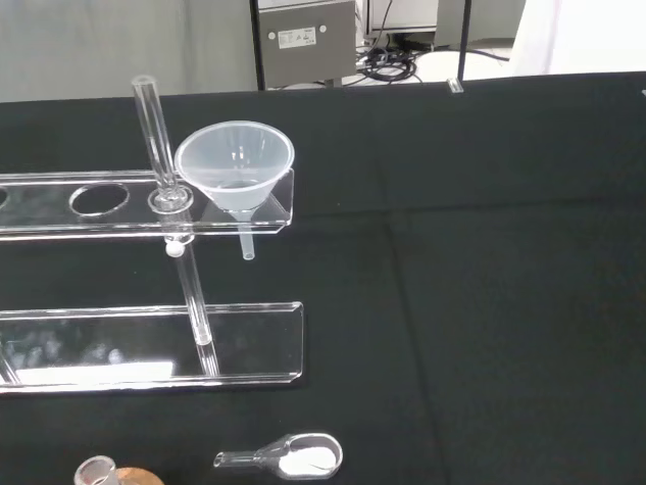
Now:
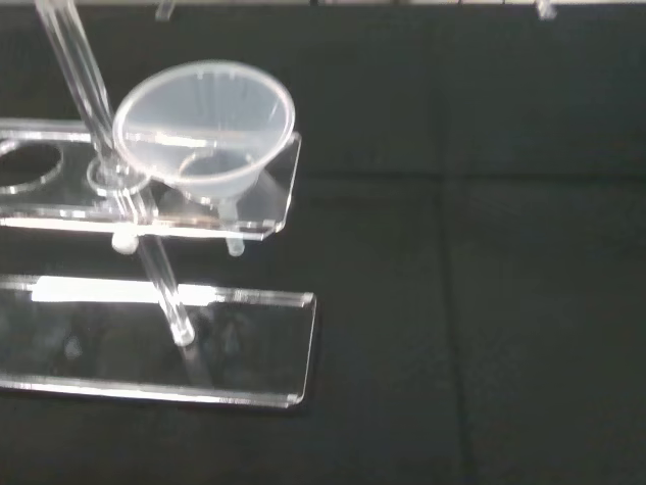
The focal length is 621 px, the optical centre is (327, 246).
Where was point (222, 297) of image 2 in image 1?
[229, 310]
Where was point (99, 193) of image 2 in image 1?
[157, 212]
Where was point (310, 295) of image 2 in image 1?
[298, 303]
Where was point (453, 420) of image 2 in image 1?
[416, 378]
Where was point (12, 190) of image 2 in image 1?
[91, 215]
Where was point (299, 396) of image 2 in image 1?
[298, 373]
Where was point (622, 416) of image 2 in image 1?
[538, 364]
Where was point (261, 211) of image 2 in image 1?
[273, 216]
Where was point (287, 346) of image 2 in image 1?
[284, 340]
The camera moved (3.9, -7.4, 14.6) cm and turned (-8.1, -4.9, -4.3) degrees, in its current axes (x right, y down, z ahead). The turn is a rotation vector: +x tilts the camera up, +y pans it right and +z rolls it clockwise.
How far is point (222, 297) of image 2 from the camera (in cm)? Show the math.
Match in image 1: (229, 310)
Lens distortion: small
Corrected for the turn = (229, 310) rotated by (8.1, 4.9, 4.3) degrees = (282, 216)
Shift in y = 216 - 297 = -81 px
Pixels from centre = 216 - 246 = -30 px
Depth = (focal length * move down - pixels from centre * move ahead) / shift = (621 * (-7.4) - (-30) * 14.6) / (-81) = (-4595.4 - (-438)) / (-81) = -4157.4 / (-81) = 51.3 cm
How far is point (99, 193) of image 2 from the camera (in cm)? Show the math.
Match in image 1: (157, 212)
Lens distortion: small
Corrected for the turn = (157, 212) rotated by (8.1, 4.9, 4.3) degrees = (217, 113)
Shift in x = 217 - 99 = 118 px
Pixels from centre = 217 - 327 = -110 px
Depth = (focal length * move right - pixels from centre * move ahead) / shift = (621 * 3.9 - (-110) * 14.6) / 118 = (2421.9 - (-1606)) / 118 = 4027.9 / 118 = 34.1 cm
